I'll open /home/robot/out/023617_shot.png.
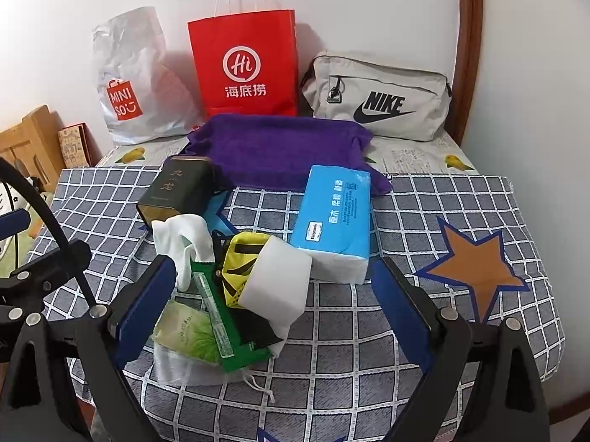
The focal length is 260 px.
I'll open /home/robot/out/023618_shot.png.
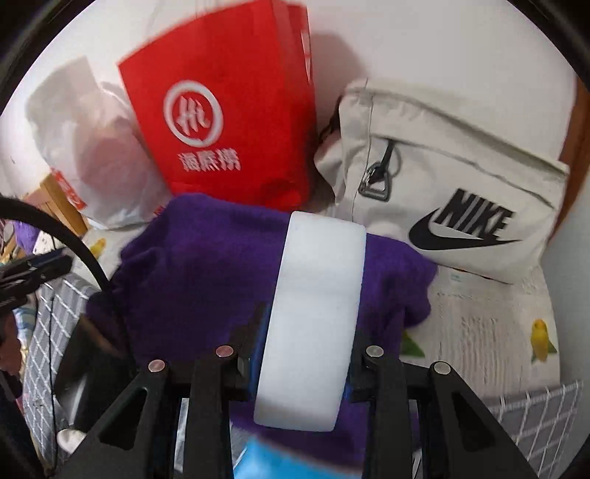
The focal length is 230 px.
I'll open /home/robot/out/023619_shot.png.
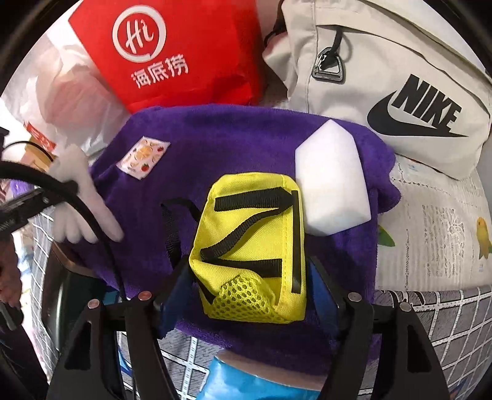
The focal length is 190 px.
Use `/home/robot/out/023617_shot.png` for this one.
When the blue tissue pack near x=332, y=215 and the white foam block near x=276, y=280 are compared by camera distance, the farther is the blue tissue pack.
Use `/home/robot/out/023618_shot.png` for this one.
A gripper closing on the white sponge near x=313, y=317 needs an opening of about 3.2 centimetres.
